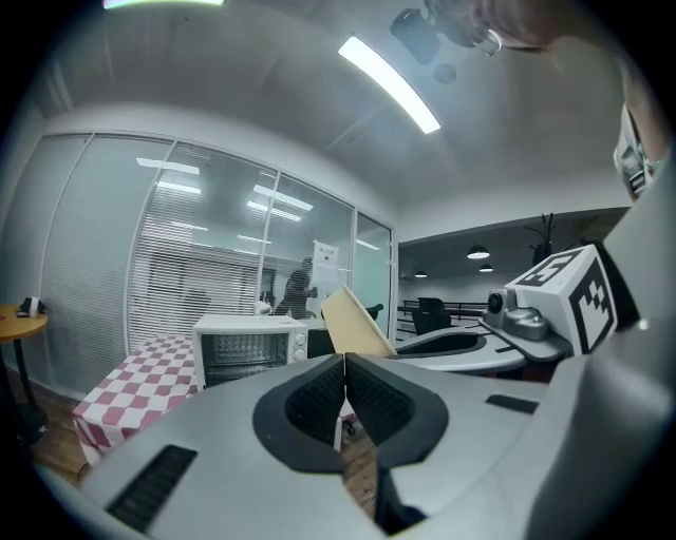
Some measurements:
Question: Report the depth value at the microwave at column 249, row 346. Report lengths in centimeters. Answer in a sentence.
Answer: Along the camera's viewing axis, the microwave at column 249, row 346 is 67.6 cm out.

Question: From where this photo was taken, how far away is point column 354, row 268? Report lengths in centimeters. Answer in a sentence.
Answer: The distance from the camera to point column 354, row 268 is 197.8 cm.

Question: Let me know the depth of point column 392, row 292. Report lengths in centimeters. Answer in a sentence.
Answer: The range from the camera to point column 392, row 292 is 247.0 cm.

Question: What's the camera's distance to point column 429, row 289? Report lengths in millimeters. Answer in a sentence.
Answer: Point column 429, row 289 has a depth from the camera of 5104 mm.

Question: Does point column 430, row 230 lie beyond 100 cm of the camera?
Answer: Yes

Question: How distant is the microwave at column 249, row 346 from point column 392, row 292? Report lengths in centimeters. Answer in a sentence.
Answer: A string stretched from point column 392, row 292 to the microwave at column 249, row 346 would measure 220.9 cm.

